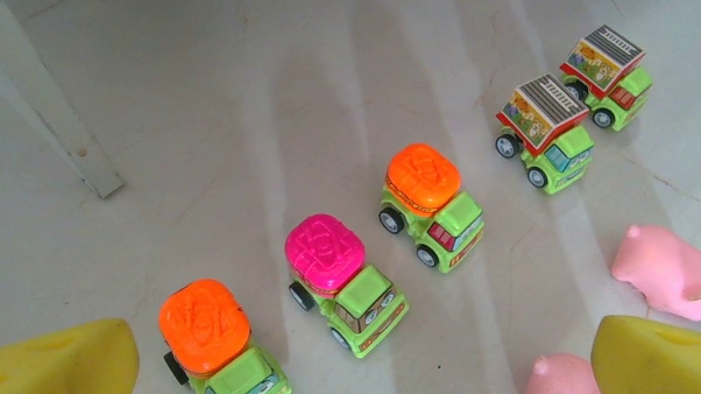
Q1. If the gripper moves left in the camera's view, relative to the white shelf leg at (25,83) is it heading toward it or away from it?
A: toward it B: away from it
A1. A

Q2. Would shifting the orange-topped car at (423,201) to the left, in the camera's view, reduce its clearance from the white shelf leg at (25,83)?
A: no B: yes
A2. B

